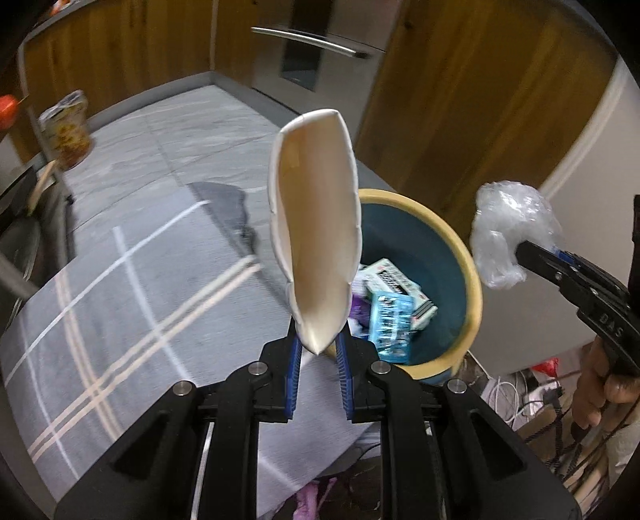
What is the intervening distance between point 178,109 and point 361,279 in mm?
1184

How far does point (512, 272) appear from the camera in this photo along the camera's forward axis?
0.448ft

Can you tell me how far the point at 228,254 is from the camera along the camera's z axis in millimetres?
281

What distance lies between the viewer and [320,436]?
197 mm

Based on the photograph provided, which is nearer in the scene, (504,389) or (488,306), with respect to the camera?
(488,306)

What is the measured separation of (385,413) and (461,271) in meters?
0.319

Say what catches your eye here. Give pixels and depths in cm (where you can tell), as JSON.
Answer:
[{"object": "gray rug", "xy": [140, 288], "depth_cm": 23.9}, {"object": "squashed paper cup", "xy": [315, 236]}, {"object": "trash bin", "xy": [470, 280], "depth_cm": 29.7}]

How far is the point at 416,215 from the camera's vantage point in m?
0.346

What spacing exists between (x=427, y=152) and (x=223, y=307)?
20.35 inches

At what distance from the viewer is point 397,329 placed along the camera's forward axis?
0.317 meters

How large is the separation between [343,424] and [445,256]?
0.909 feet

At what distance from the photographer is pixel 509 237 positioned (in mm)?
125

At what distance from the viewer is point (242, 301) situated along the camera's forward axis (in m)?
0.256

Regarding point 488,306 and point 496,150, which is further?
point 488,306

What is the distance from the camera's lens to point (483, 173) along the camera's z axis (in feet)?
1.308

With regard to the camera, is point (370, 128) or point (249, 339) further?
point (370, 128)

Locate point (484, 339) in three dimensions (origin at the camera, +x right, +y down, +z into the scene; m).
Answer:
(0.397, 0.182, 0.464)

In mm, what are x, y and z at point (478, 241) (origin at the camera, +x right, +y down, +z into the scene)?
(104, -14, 134)
